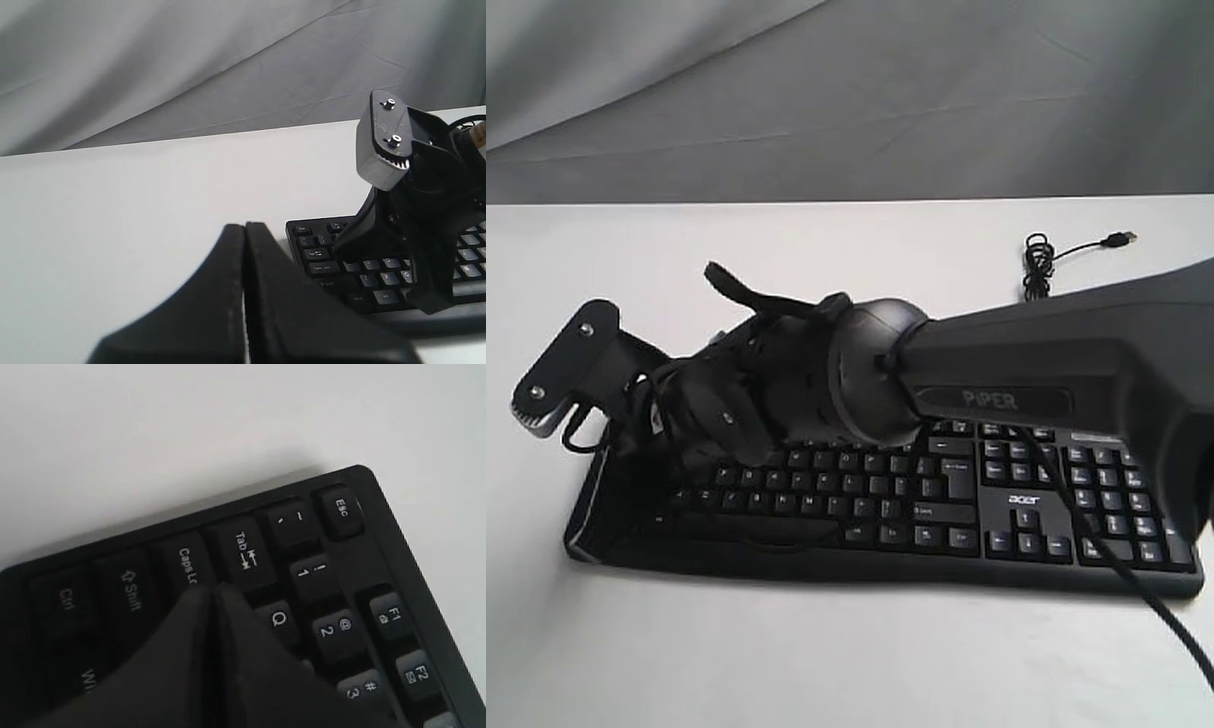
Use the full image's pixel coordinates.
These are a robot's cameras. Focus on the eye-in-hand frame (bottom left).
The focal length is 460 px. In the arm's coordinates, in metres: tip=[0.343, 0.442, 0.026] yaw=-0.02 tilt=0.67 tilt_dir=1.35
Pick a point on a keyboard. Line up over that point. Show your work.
Keyboard: at (319, 577)
Where the gripper would land: (189, 644)
Offset right in the picture ≈ 0.039 m
Offset up in the picture ≈ 0.021 m
Picture right, in the arm's axes = (cos(yaw), sin(yaw)) = (cos(-0.02), sin(-0.02)) = (1.000, -0.020)
Picture up, in the arm's axes = (-sin(yaw), cos(yaw)) = (0.020, 1.000)
Move = offset right * picture right + offset up * picture up = 0.039 * (1.000, -0.020) + 0.021 * (0.020, 1.000) = (0.039, 0.020) m
Target = tip + move = (0.343, 0.442) + (0.039, 0.020) = (0.382, 0.462) m
Distance to move = sqrt(0.039^2 + 0.020^2) = 0.044 m
Already lined up (within 0.02 m)? 0.044 >= 0.02, so no
